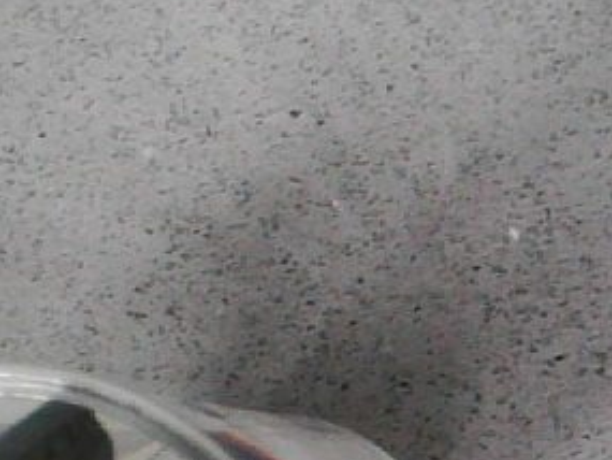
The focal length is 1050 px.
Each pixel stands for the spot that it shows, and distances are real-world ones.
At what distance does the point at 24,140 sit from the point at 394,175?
120mm

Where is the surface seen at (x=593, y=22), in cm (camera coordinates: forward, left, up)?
(32.5, -9.1, 6.5)

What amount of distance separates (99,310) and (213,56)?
0.088 meters

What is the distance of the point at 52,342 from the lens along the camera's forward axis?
1.100 ft

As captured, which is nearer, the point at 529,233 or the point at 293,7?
the point at 529,233

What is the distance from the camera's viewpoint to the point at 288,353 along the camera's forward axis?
1.056 feet

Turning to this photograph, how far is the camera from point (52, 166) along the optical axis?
34.8cm

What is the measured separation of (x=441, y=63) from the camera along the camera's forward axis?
33.1cm

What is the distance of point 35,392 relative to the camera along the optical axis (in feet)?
0.515

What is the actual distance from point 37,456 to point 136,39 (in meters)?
0.269

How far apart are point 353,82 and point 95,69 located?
0.085 meters

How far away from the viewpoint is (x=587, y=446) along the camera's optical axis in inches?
11.83

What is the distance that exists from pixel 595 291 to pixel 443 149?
64 mm

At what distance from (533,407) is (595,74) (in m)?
0.105

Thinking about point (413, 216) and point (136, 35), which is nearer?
point (413, 216)

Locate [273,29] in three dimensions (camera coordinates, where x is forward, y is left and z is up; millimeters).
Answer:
(344, 10, 65)

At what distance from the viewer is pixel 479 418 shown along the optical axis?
308 mm

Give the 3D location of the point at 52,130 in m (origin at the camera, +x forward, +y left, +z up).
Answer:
(0.350, 0.081, 0.032)

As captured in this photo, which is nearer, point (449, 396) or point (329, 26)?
point (449, 396)

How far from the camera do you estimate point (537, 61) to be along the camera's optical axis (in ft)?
1.069

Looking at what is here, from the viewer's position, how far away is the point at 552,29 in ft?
1.073
